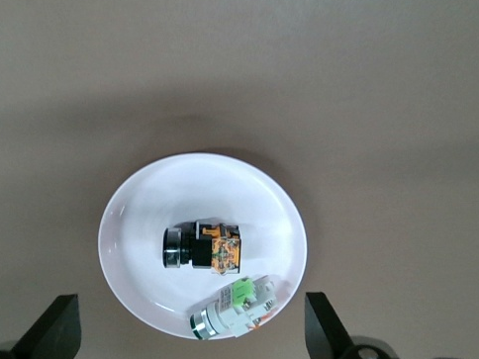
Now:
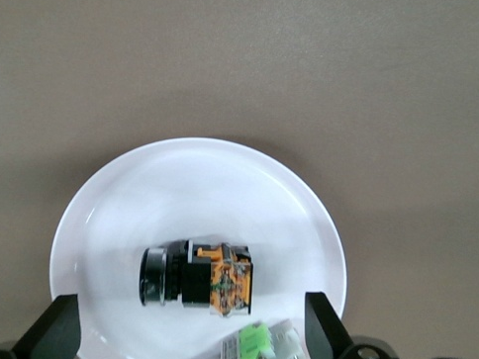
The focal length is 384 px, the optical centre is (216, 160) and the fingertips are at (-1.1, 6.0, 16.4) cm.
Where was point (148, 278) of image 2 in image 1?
[169, 249]
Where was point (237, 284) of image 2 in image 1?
[230, 253]
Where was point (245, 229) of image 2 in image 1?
[236, 213]
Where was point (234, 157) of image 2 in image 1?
[228, 165]
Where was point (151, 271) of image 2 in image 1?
[171, 244]
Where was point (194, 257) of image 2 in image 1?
[200, 234]
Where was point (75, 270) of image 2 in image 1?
[115, 243]
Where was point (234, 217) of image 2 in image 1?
[228, 204]
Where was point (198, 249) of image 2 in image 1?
[203, 229]
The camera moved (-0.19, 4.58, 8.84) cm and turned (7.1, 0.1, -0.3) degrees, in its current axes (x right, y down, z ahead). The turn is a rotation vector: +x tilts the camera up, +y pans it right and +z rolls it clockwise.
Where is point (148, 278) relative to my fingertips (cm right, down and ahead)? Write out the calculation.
In image 1: (169, 249)
Lens distortion: small
With the camera's turn undone = (169, 249) rotated by (-7.1, -0.1, 0.3) degrees = (166, 301)
Parallax in y = 301 - 278 = 23 px
Pixels from centre = 301 - 160 = 141 px
Depth = (focal length · move down - pixels from centre · move ahead) / parallax = (384 · 4.58 - 141 · 8.84) / 23 = (1758.72 - 1246.44) / 23 = 512.28 / 23 = 22.3 cm
Right of the camera = (x - centre x) · depth / focal length = (148 - 216) · 22.3 / 384 = -3.9 cm
Down from the camera = (y - centre y) · depth / focal length = (278 - 160) · 22.3 / 384 = 6.9 cm
Offset = (right, down, depth) - fingertips = (-3.9, 6.9, 22.3) - (-1.1, 6.0, 16.4) = (-2.8, 0.9, 5.9) cm
Would closing now pinch that exact spot? no
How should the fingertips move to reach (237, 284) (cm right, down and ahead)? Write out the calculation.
In image 1: (230, 253)
Lens distortion: small
With the camera's turn undone = (230, 253) rotated by (-7.1, -0.1, 0.3) degrees = (229, 305)
Parallax in y = 305 - 284 = 21 px
Pixels from centre = 305 - 160 = 145 px
Depth = (focal length · move down - pixels from centre · move ahead) / parallax = (384 · 4.58 - 145 · 8.84) / 21 = (1758.72 - 1281.8) / 21 = 476.92 / 21 = 22.7 cm
Right of the camera = (x - centre x) · depth / focal length = (237 - 216) · 22.7 / 384 = 1.2 cm
Down from the camera = (y - centre y) · depth / focal length = (284 - 160) · 22.7 / 384 = 7.3 cm
Offset = (right, down, depth) - fingertips = (1.2, 7.3, 22.7) - (-1.1, 6.0, 16.4) = (2.3, 1.3, 6.3) cm
Would closing now pinch that exact spot? no
